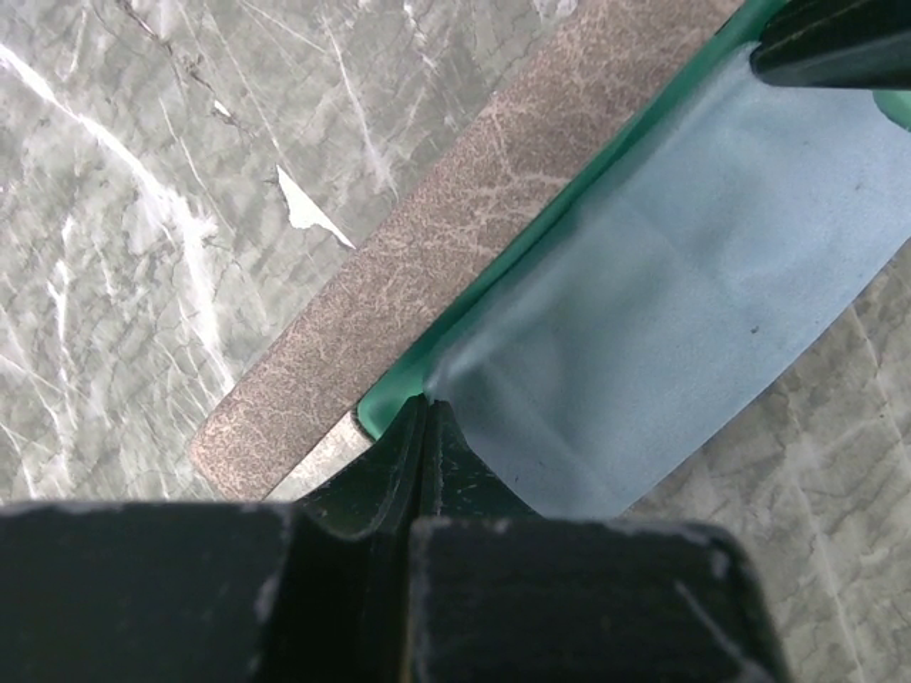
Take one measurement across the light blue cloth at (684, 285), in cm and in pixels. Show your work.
Physical span ≈ 6.9 cm
Opposite edges: (589, 190), (775, 376)
Span in the image = √((775 - 589)² + (376 - 190)²) = 263 px
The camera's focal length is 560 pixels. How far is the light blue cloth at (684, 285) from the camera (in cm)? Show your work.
Distance = focal length × physical span / span in the image = 560 × 6.9 / 263 = 14.7 cm
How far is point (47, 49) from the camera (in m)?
0.182
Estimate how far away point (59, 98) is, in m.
0.183
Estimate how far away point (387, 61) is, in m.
0.165
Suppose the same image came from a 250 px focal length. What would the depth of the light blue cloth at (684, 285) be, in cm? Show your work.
Distance = focal length × physical span / span in the image = 250 × 6.9 / 263 = 6.6 cm
